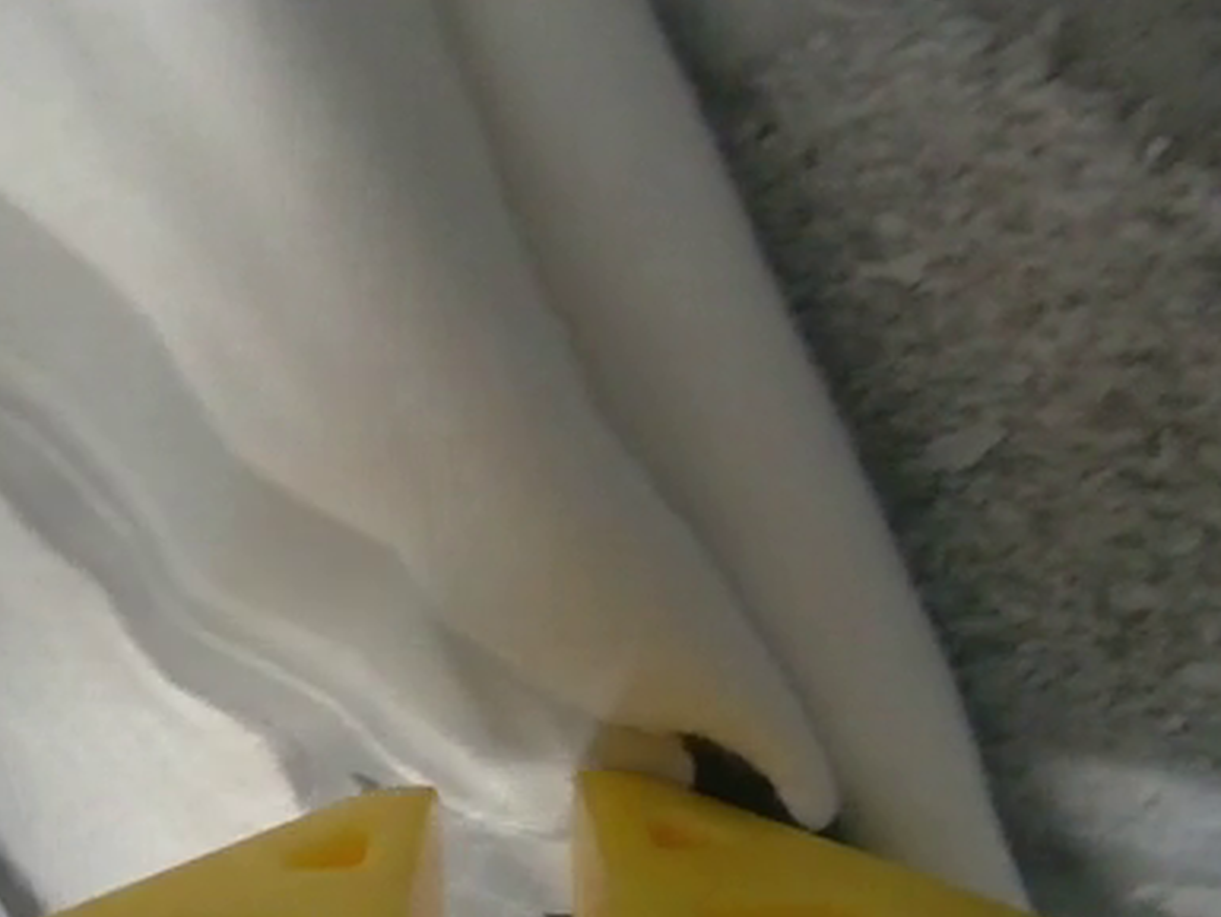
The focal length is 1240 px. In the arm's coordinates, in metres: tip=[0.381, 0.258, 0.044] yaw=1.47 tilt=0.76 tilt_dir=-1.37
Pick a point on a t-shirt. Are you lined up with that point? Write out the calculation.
T-shirt: at (201, 239)
Spot straight below the gripper: (529, 811)
Offset right in the picture ≈ -0.026 m
Offset up in the picture ≈ 0.042 m
Picture right, in the arm's axes = (cos(yaw), sin(yaw)) = (cos(1.47), sin(1.47)) = (0.101, 0.995)
Picture up, in the arm's axes = (-sin(yaw), cos(yaw)) = (-0.995, 0.101)
Move = offset right × picture right + offset up × picture up = -0.026 × (0.101, 0.995) + 0.042 × (-0.995, 0.101) = (-0.044, -0.022) m
New position = tip + move = (0.381, 0.258) + (-0.044, -0.022) = (0.337, 0.236) m
Length of the move = √((-0.044)² + (-0.022)²) = 0.049 m
Lined up (within 0.02 m)? 0.049 ≥ 0.02, so no
